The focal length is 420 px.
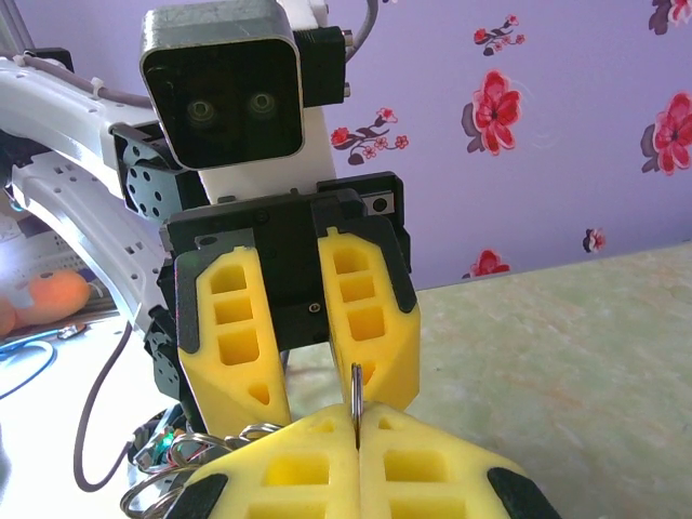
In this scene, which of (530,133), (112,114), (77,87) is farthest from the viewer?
(530,133)

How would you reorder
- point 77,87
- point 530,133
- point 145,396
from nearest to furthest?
1. point 77,87
2. point 145,396
3. point 530,133

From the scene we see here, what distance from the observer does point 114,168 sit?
28.5 centimetres

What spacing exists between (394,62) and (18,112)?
45.6cm

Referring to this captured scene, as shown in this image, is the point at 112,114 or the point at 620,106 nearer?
the point at 112,114

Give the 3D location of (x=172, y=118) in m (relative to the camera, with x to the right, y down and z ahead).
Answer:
(-0.054, -0.043, 0.127)

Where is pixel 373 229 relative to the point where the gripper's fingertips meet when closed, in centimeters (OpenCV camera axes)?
(0.7, -4.7, 5.1)

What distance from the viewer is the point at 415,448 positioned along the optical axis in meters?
0.07

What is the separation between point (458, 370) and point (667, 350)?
0.21 metres

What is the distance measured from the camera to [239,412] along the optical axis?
10.7 centimetres

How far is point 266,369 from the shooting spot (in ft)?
0.37

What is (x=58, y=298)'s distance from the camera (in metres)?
0.74

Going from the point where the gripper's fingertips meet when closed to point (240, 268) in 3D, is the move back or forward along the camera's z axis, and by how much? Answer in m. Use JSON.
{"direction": "forward", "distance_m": 0.042}

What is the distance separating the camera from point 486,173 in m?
0.66

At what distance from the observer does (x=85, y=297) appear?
2.561 feet

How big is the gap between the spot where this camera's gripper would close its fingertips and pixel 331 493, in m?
0.03

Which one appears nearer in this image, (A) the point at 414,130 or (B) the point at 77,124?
(B) the point at 77,124

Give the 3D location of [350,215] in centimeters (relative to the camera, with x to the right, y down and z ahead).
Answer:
(0.1, -1.6, 15.2)

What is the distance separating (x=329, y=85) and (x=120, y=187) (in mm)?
212

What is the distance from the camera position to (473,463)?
65mm

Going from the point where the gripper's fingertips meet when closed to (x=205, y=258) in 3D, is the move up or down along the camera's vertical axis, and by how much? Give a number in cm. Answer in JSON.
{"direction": "up", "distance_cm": 3.7}

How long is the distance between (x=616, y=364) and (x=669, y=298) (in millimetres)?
150

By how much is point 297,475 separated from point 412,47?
2.065 ft

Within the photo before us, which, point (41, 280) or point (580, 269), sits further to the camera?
point (41, 280)

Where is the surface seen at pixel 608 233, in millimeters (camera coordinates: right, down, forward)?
(432, -45, 695)

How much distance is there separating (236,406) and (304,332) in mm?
76

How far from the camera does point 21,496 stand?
0.41 m
